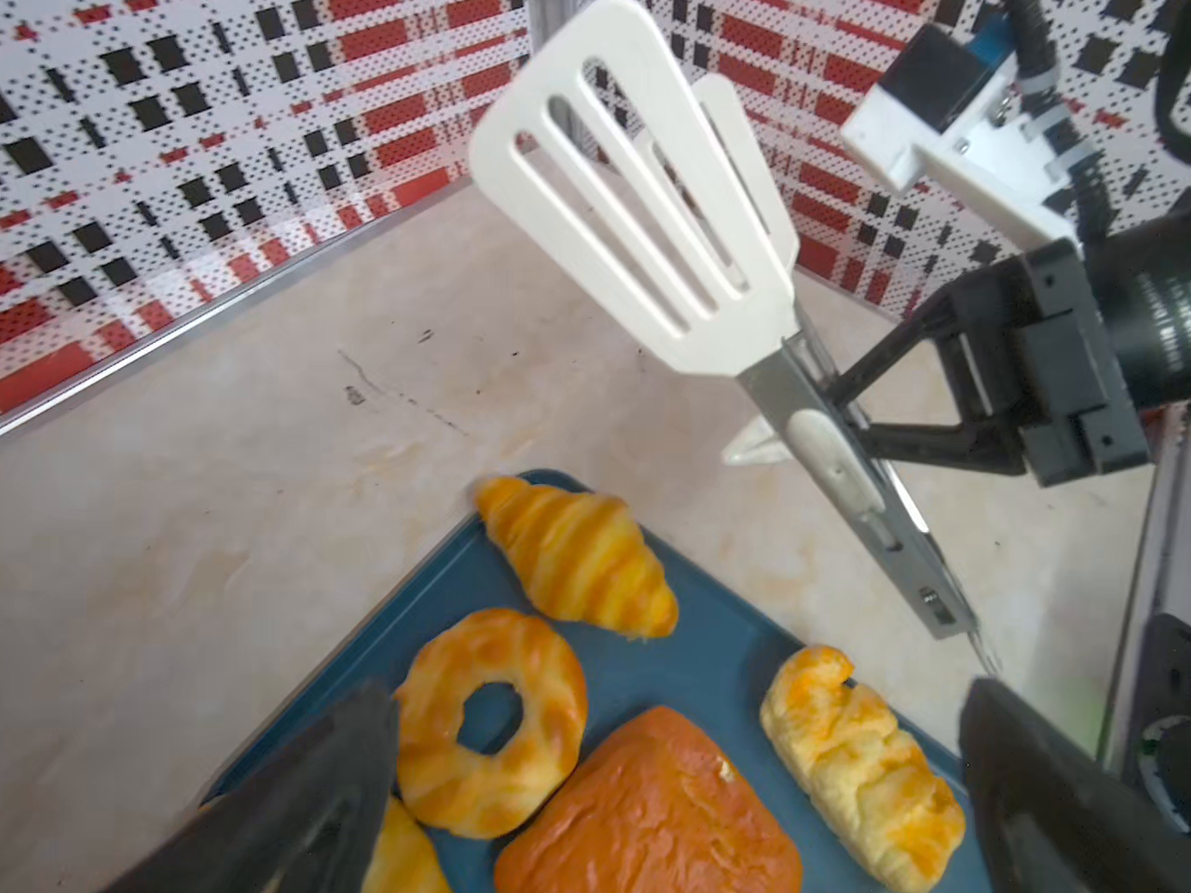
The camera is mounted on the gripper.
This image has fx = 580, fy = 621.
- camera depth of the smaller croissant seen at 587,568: 13.6 inches
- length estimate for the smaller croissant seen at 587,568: 4.5 inches
